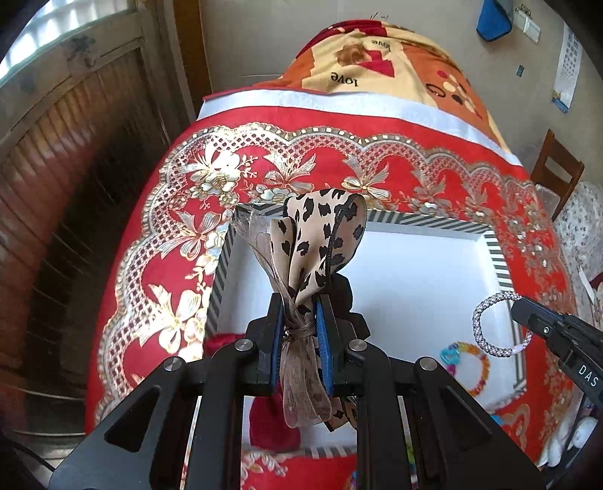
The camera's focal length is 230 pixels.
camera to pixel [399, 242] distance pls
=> 25.6 centimetres
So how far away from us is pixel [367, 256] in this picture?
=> 24.5 centimetres
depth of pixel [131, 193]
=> 39.7 centimetres
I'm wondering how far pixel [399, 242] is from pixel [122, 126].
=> 53.2 centimetres
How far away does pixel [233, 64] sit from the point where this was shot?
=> 51.3 centimetres
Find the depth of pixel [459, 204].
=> 30.2 centimetres
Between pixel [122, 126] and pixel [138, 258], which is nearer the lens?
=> pixel [138, 258]
